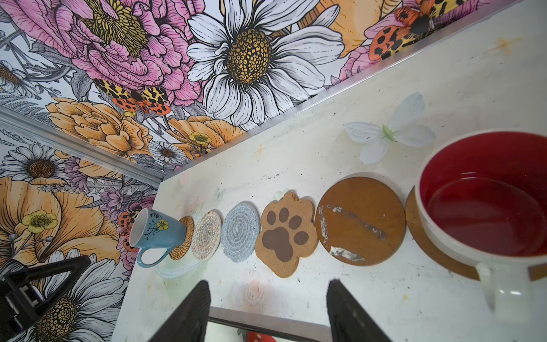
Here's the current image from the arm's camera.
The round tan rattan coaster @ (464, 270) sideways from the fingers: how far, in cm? Right by 18.7 cm
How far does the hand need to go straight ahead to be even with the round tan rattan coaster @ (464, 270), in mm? Approximately 62 mm
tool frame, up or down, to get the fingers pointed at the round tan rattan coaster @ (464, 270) Down
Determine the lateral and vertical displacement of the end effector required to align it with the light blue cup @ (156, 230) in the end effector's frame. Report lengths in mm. Left by 245 mm, down by 199 mm
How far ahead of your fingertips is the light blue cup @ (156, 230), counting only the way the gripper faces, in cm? Approximately 27.8 cm
